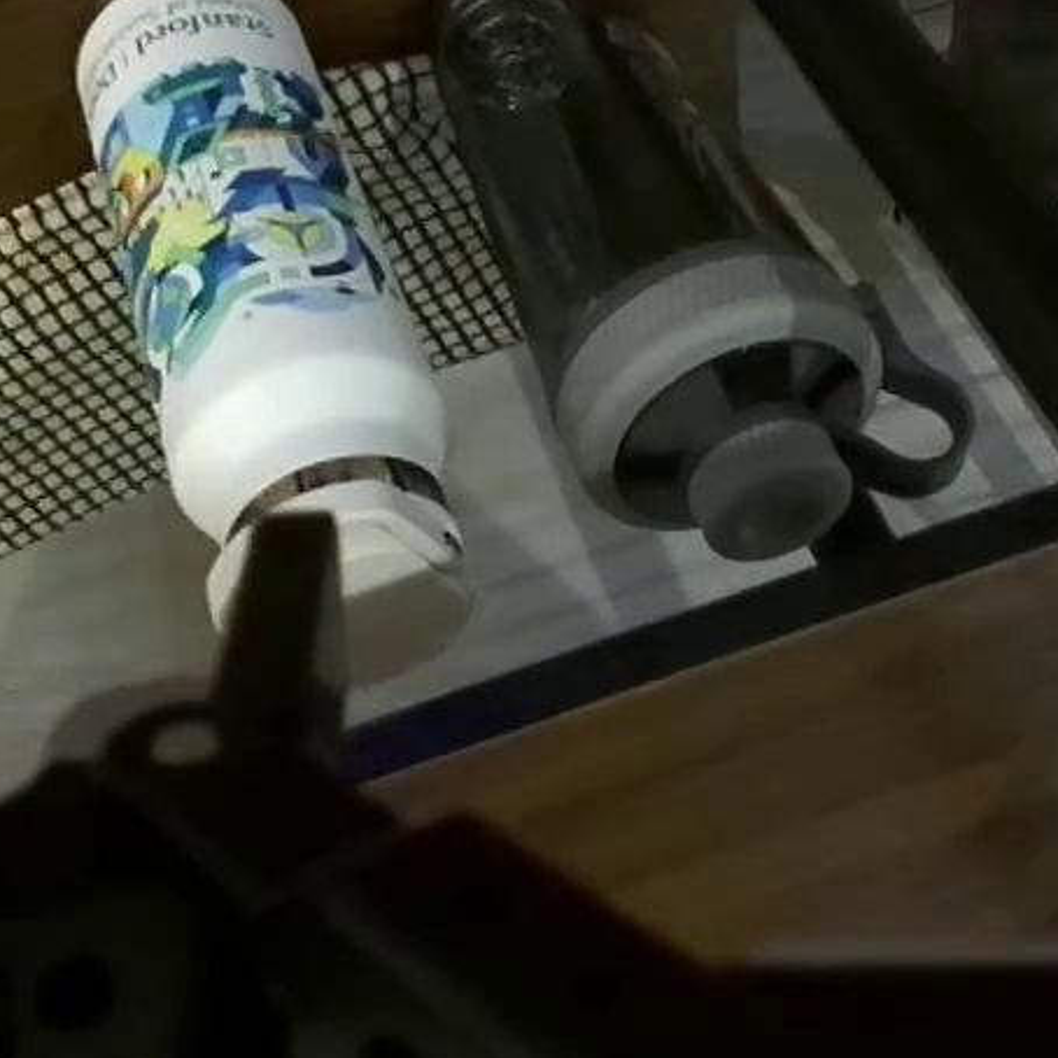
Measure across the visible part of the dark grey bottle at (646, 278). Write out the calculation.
Actual span ≈ 8.7 cm
Edge pixels: (538, 374), (759, 180)
Span in the image = sqrt((759 - 538)^2 + (374 - 180)^2) = 294 px
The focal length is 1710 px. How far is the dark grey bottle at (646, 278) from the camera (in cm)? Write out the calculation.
Depth = focal length * actual span / span in the image = 1710 * 8.7 / 294 = 50.6 cm
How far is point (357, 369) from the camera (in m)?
0.443
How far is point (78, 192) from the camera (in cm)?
61.7
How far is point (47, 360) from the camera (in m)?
0.662
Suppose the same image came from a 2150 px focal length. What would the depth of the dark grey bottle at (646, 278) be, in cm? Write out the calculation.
Depth = focal length * actual span / span in the image = 2150 * 8.7 / 294 = 63.6 cm
